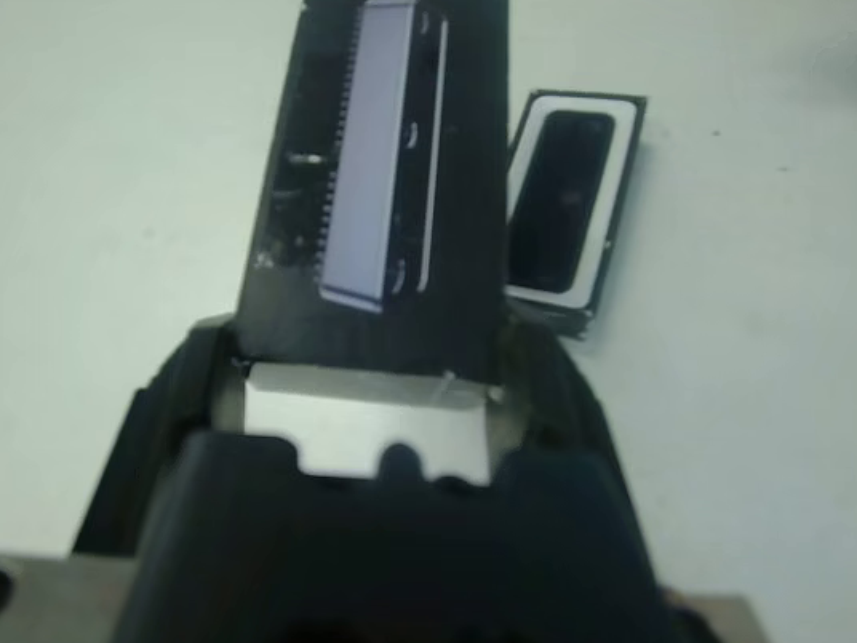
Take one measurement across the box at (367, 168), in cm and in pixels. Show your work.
Actual span ≈ 5.4 cm
Edge pixels: (269, 159), (504, 182)
Apparent span = √((504 - 269)² + (182 - 159)²) = 236 px
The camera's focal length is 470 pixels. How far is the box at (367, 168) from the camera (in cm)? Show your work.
Distance = focal length × actual span / apparent span = 470 × 5.4 / 236 = 10.8 cm
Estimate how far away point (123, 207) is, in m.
0.276
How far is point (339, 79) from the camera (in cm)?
11.5
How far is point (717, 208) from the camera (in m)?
0.192
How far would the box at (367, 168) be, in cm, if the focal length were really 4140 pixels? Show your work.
Distance = focal length × actual span / apparent span = 4140 × 5.4 / 236 = 94.7 cm
